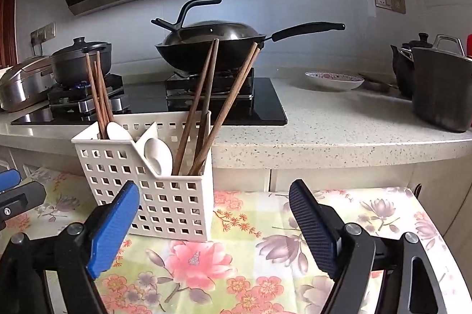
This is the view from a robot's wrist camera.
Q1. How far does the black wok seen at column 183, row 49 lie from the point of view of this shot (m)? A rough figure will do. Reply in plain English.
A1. Relative to the camera, the black wok seen at column 183, row 49 sits at a depth of 0.47 metres.

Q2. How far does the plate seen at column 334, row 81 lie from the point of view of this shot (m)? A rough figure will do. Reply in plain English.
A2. Relative to the camera, the plate seen at column 334, row 81 sits at a depth of 0.55 metres.

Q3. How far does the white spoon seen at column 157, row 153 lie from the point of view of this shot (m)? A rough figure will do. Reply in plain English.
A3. Relative to the camera, the white spoon seen at column 157, row 153 sits at a depth of 0.20 metres.

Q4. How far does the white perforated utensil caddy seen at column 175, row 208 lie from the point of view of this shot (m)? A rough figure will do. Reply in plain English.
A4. Relative to the camera, the white perforated utensil caddy seen at column 175, row 208 sits at a depth of 0.23 metres.

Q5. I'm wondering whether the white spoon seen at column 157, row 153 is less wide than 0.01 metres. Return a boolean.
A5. False

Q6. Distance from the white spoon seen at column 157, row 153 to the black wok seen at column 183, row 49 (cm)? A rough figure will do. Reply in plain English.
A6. As the crow flies, the black wok seen at column 183, row 49 to the white spoon seen at column 157, row 153 is 33 centimetres.

